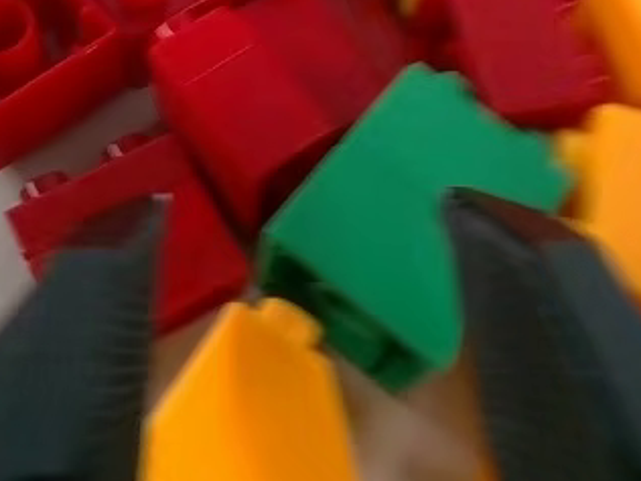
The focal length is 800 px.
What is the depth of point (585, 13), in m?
0.146
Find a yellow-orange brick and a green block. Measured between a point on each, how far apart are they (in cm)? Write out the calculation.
Yellow-orange brick: at (248, 455), depth ≈ 10.5 cm
Green block: at (396, 214), depth ≈ 11.7 cm
Offset in the image plane ≈ 3.7 cm
Depth offset = 11.7 - 10.5 = 1.2 cm
Straight-line distance = √(offset in the image plane² + depth offset²) = √(3.7² + 1.2²) = 3.9 cm
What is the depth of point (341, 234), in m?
0.114
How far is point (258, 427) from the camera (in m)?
0.106
